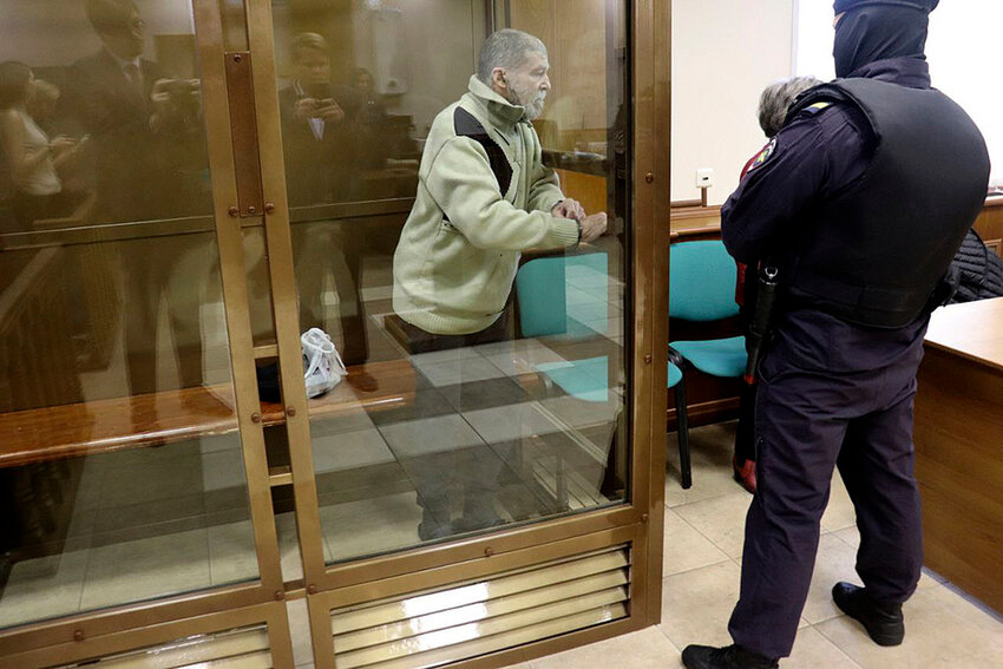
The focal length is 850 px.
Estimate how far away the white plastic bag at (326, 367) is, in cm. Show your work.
Edges: (314, 327), (325, 394)
Real size ≈ 14.7 cm
Size in the image = sqrt((325 - 314)^2 + (394 - 327)^2) = 68 px
Depth = focal length * real size / size in the image = 850 * 14.7 / 68 = 183.8 cm
